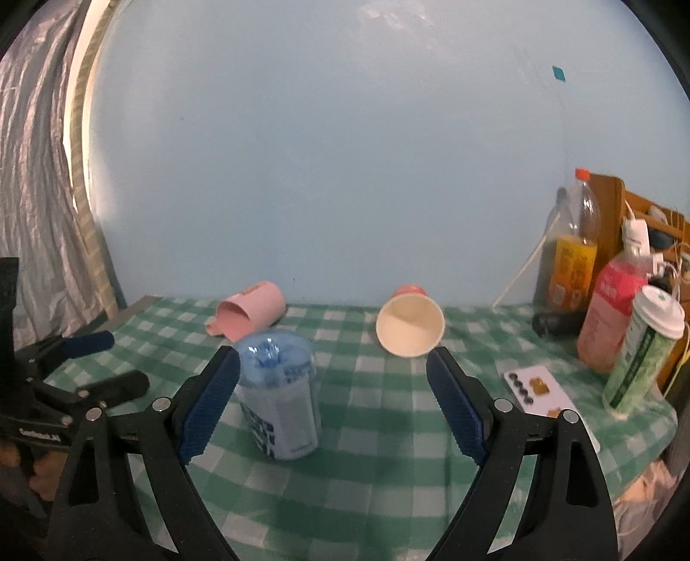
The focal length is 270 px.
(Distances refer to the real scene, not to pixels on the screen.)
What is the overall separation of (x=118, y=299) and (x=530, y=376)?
3.071 ft

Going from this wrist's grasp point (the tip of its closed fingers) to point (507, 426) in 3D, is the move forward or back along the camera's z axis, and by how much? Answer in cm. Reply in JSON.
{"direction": "back", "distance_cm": 7.2}

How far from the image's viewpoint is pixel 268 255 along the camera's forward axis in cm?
47.1

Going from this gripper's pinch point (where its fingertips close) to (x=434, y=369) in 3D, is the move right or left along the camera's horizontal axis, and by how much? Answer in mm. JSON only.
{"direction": "right", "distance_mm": 40}

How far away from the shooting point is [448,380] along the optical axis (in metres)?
0.086

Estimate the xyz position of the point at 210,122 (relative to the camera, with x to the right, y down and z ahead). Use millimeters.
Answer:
(-231, -293, 391)

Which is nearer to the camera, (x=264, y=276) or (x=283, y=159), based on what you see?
(x=283, y=159)

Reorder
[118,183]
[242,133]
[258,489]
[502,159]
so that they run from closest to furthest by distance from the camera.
[258,489] → [502,159] → [242,133] → [118,183]

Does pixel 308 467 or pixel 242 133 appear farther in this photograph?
pixel 242 133

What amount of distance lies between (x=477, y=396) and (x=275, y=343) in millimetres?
159

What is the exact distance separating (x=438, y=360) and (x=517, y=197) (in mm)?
418

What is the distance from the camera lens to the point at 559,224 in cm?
35.5

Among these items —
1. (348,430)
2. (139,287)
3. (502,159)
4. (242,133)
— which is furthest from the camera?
(139,287)

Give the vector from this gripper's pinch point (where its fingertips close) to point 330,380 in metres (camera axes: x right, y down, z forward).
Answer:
(-0.007, 0.082, 0.171)

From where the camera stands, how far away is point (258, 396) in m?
0.163

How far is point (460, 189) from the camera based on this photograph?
0.378 metres

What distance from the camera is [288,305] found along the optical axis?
490 millimetres

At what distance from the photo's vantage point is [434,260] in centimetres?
42.9

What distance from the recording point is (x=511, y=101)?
0.299m

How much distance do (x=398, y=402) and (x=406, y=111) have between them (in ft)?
1.335

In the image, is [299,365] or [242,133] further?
[242,133]

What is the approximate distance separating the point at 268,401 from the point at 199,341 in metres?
0.272

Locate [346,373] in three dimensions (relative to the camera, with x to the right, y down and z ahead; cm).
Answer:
(1.5, 11.4, 31.2)

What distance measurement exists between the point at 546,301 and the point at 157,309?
2.602ft

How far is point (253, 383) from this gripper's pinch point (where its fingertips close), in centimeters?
7.4

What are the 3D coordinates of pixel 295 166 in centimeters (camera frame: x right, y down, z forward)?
(-6.5, -18.7, 40.6)

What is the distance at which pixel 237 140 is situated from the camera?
399 mm
